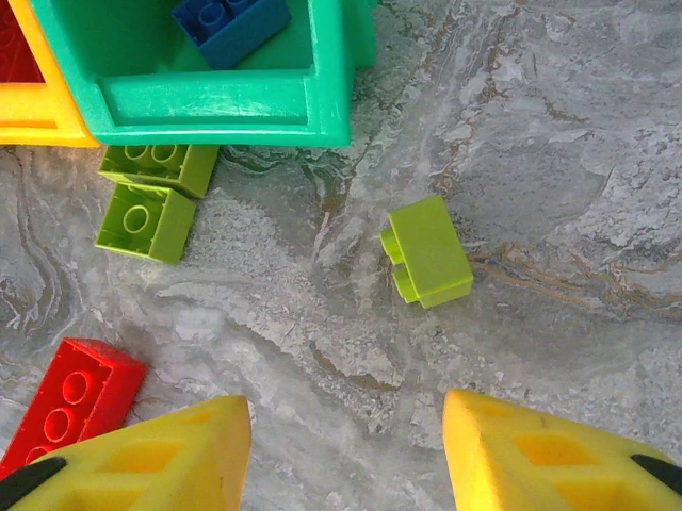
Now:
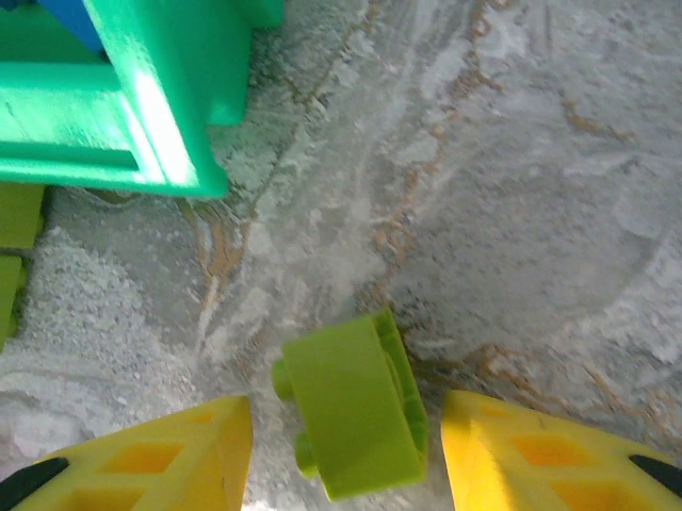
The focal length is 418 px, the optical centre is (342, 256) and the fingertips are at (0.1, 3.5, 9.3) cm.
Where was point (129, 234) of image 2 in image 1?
[268, 189]
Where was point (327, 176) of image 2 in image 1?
[402, 149]
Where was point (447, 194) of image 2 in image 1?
[477, 156]
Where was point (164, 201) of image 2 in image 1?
[293, 168]
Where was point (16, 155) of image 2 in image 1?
[228, 123]
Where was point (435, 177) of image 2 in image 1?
[470, 147]
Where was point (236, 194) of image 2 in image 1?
[342, 162]
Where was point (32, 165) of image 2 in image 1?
[236, 128]
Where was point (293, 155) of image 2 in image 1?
[380, 138]
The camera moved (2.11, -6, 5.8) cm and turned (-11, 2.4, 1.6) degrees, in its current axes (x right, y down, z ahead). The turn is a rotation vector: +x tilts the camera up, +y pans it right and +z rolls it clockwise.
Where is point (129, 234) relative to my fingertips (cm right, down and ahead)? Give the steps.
In image 1: (268, 189)
Lens distortion: small
Corrected for the turn = (268, 189) rotated by (11, -2.4, -1.6) degrees = (242, 105)
Parallax in y = 105 - 234 = -129 px
Pixels from centre = 105 - 256 = -151 px
Depth = (focal length * move down - pixels from centre * move ahead) / parallax = (418 * (-6) - (-151) * 5.8) / (-129) = (-2508 - (-875.8)) / (-129) = -1632.2 / (-129) = 12.7 cm
Right of the camera = (x - centre x) * depth / focal length = (129 - 342) * 12.7 / 418 = -6.5 cm
Down from the camera = (y - centre y) * depth / focal length = (234 - 256) * 12.7 / 418 = -0.7 cm
From the fingertips = (right, down, depth) - fingertips = (-6.5, -0.7, 12.7) - (0.1, 3.5, 9.3) = (-6.6, -4.2, 3.4) cm
Is that point where the fingertips would close? no
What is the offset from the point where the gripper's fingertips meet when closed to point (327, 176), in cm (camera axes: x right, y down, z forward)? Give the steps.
In image 1: (402, 149)
Lens distortion: small
Corrected for the turn = (402, 149) rotated by (11, -2.4, -1.6) degrees = (383, 57)
Parallax in y = 57 - 176 = -119 px
Pixels from centre = 57 - 256 = -199 px
Depth = (focal length * move down - pixels from centre * move ahead) / parallax = (418 * (-6) - (-199) * 5.8) / (-119) = (-2508 - (-1154.2)) / (-119) = -1353.8 / (-119) = 11.4 cm
Right of the camera = (x - centre x) * depth / focal length = (327 - 342) * 11.4 / 418 = -0.4 cm
Down from the camera = (y - centre y) * depth / focal length = (176 - 256) * 11.4 / 418 = -2.2 cm
From the fingertips = (right, down, depth) - fingertips = (-0.4, -2.2, 11.4) - (0.1, 3.5, 9.3) = (-0.5, -5.7, 2.1) cm
Is that point where the fingertips would close? no
